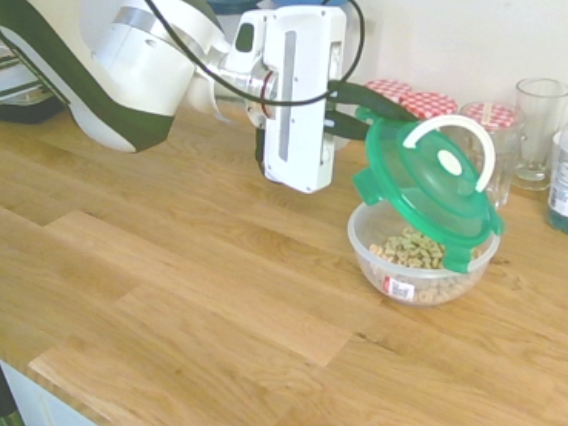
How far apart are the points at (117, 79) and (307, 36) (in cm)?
19.0
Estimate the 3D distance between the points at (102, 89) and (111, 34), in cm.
9.2
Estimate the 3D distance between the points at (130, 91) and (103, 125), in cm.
4.1
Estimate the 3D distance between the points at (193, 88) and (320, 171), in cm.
17.3
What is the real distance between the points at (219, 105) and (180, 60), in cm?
7.3
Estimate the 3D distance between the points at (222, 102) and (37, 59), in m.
0.207
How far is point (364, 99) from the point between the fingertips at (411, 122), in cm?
5.4
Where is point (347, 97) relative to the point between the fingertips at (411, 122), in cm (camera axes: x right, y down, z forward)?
-6.5, -2.7, 1.6
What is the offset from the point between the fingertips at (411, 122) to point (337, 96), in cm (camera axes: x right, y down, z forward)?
-7.5, -2.9, 2.1
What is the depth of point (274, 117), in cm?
66.7
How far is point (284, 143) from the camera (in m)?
0.673
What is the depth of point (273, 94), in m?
0.656
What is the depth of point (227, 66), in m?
0.657
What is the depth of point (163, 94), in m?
0.608
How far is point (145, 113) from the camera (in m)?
0.594
